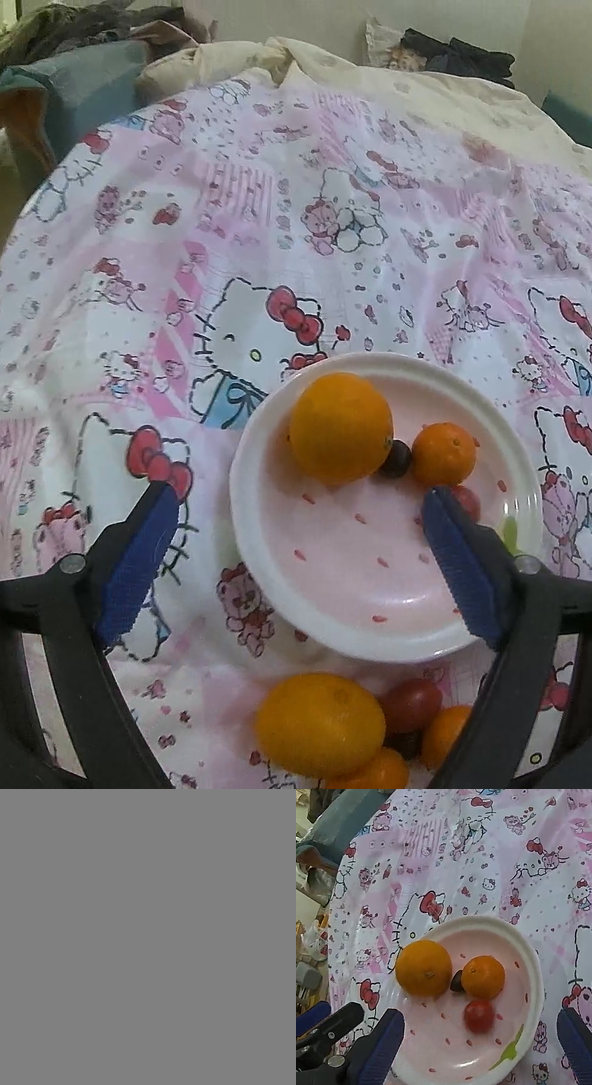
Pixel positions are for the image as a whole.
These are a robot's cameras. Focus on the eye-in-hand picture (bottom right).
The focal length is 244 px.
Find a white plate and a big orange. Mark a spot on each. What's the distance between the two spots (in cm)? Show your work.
White plate: at (530, 962), depth ≈ 21.6 cm
Big orange: at (423, 968), depth ≈ 24.5 cm
Difference in the image plane ≈ 10.3 cm
Depth difference = 24.5 − 21.6 = 2.9 cm
Straight-line distance = √(difference in the image plane² + depth difference²) = √(10.3² + 2.9²) = 10.7 cm
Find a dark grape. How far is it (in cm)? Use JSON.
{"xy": [455, 982], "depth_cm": 25.5}
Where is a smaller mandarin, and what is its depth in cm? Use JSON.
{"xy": [483, 978], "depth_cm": 22.4}
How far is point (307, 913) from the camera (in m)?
2.10
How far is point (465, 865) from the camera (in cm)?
33.1
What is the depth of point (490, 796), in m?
0.38
